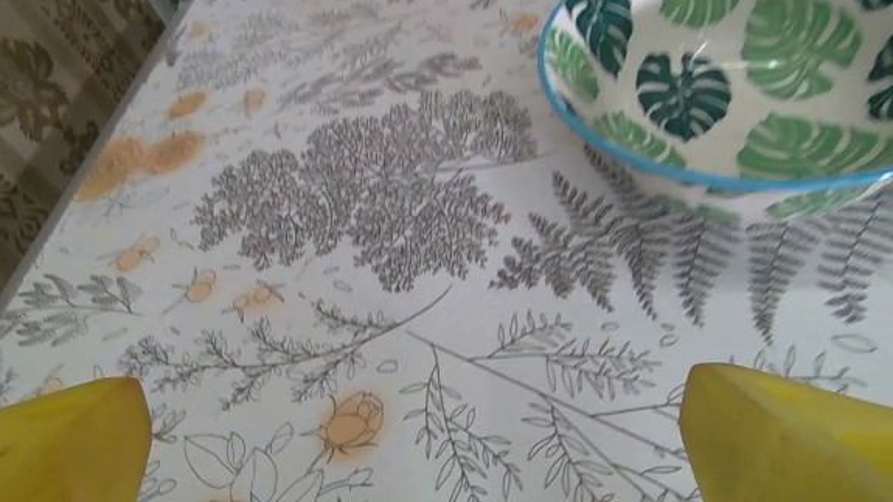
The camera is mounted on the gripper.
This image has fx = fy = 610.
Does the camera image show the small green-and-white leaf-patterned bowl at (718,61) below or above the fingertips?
The small green-and-white leaf-patterned bowl at (718,61) appears above the fingertips in the camera image.
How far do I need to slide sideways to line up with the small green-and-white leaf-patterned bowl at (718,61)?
Laterally, the small green-and-white leaf-patterned bowl at (718,61) lies away from the gripper tips by 0.117 meters to the right.
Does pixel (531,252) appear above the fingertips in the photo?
Yes.
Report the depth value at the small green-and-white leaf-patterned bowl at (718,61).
Relative to the camera, the small green-and-white leaf-patterned bowl at (718,61) sits at a depth of 0.226 meters.
